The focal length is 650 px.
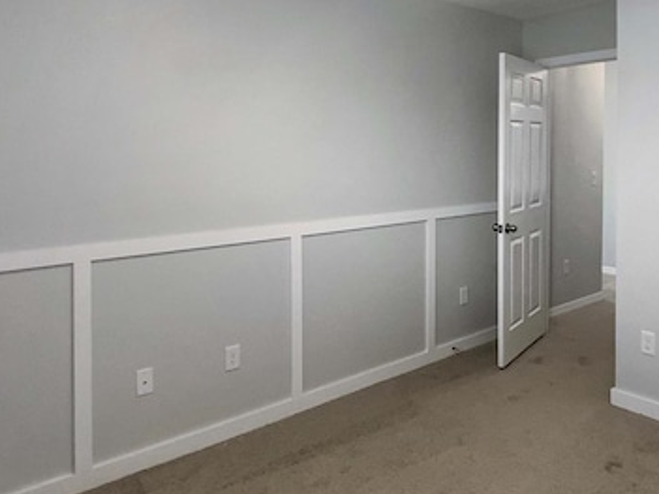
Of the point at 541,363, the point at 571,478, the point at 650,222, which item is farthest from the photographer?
the point at 541,363

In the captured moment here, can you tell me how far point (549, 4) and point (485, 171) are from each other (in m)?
1.12

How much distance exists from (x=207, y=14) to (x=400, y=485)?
2.19 m

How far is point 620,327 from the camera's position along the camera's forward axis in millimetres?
3156

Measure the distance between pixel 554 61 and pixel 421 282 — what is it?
1.80m

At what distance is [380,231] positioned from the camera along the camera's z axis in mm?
3742

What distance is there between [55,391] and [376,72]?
7.42ft

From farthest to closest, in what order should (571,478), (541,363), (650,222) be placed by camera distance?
(541,363), (650,222), (571,478)

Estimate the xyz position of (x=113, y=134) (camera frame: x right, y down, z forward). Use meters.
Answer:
(-0.84, -0.44, 2.78)

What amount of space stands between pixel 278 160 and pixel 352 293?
0.86 meters

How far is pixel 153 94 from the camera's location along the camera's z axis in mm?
2869

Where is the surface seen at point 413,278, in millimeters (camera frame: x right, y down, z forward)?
(530, 199, 3945)

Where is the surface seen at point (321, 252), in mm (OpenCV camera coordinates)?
(-26, 34, 3479)

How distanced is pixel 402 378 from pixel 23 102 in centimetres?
237

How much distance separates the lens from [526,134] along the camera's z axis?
4.09 meters

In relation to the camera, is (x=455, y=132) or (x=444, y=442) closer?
(x=444, y=442)

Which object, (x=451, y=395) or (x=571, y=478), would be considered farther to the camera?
(x=451, y=395)

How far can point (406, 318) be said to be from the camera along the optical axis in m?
3.93

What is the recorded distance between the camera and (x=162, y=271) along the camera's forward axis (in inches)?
116

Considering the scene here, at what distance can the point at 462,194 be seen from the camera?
4231 mm

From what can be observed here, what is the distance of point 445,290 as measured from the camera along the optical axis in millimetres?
4167

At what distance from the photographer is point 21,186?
258cm

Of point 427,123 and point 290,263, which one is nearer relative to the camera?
point 290,263
